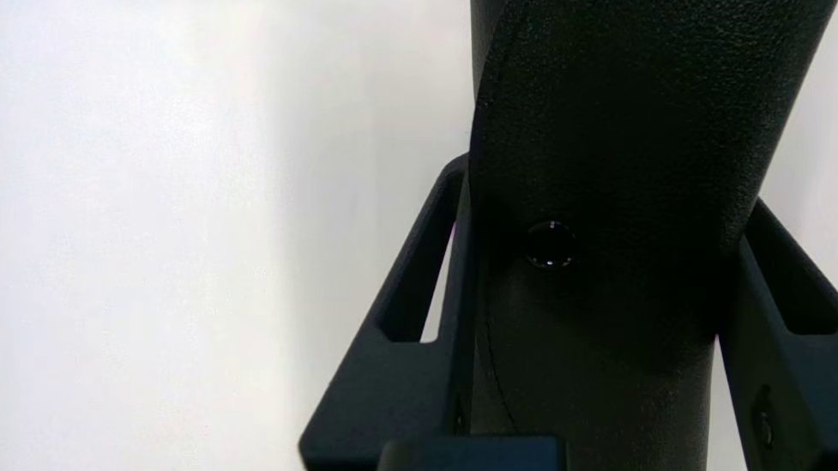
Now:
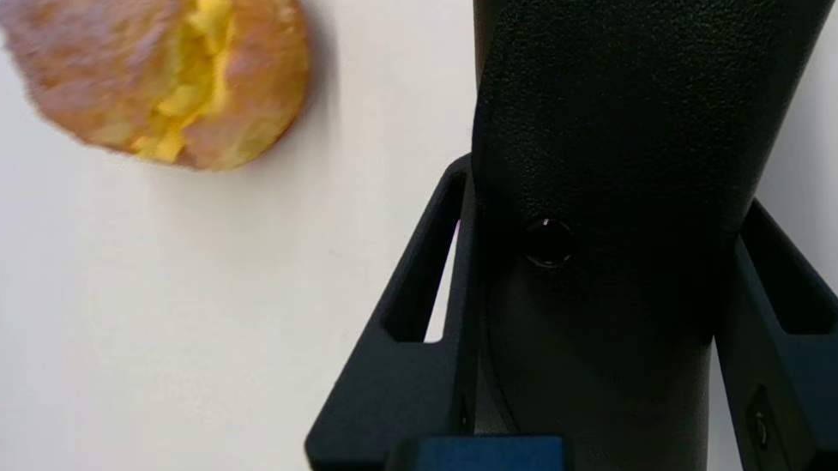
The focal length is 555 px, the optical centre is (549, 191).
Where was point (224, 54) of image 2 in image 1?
out of view
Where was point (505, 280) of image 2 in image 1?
on the gripper
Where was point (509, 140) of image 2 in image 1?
on the gripper
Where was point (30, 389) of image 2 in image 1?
out of view
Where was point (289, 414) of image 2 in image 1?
out of view
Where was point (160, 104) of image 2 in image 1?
out of view
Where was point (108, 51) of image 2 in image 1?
out of view
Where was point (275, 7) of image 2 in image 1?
out of view
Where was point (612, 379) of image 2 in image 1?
moved
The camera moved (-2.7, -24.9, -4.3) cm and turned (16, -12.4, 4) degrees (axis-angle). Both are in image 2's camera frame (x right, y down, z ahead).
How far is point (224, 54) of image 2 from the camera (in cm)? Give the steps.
In image 1: out of view, so can't triangulate
Depth by eye: about 15.7 cm
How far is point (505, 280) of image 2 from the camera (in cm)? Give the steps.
In image 1: it moves with the camera, so can't triangulate
Depth by eye: about 10.8 cm
